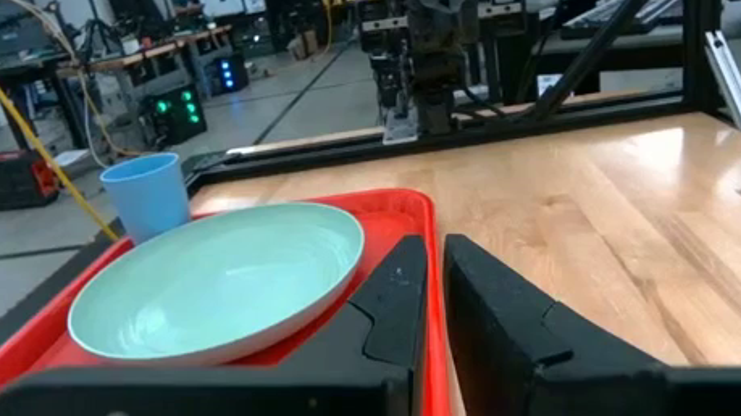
(1) Sideways move to line up with the plate at (223,278), please.
Solution: Roughly 16.5 centimeters left.
(2) Along the gripper's pointing direction, would the plate at (223,278) lie beyond a 20 centimeters advance? (yes/no)
Solution: yes
